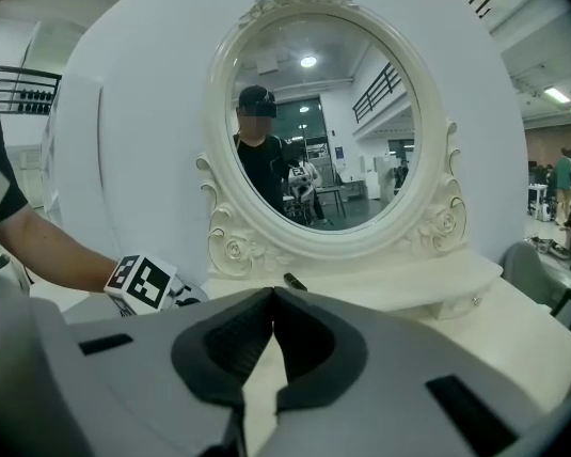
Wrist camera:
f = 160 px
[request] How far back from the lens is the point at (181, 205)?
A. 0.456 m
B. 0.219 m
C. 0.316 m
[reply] A.
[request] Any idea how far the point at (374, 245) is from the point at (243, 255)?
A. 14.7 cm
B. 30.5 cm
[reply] B.
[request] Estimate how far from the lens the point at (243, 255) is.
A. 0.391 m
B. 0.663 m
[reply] A.
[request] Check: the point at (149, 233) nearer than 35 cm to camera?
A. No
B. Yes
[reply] A.
